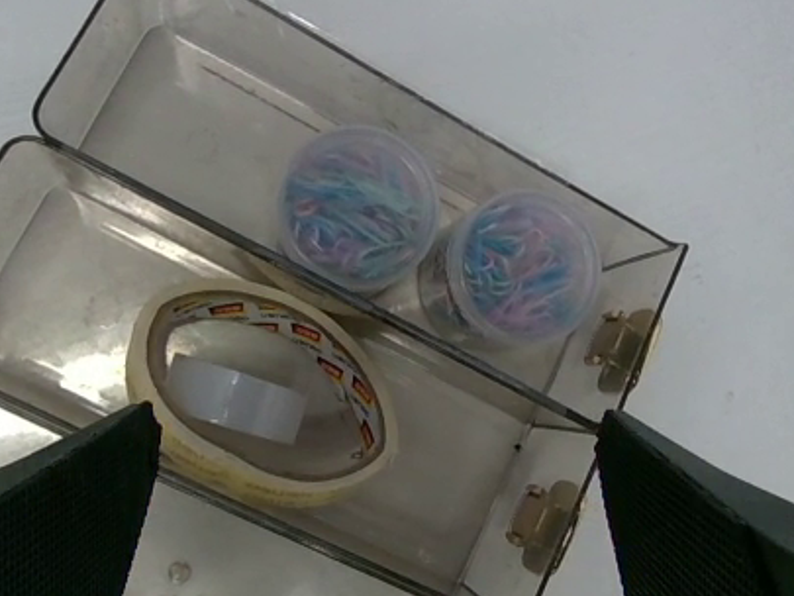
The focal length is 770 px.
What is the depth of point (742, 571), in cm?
8.5
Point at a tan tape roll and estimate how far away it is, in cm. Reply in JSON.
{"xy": [232, 300], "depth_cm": 29.4}
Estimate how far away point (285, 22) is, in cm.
26.6
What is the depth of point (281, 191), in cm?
27.0
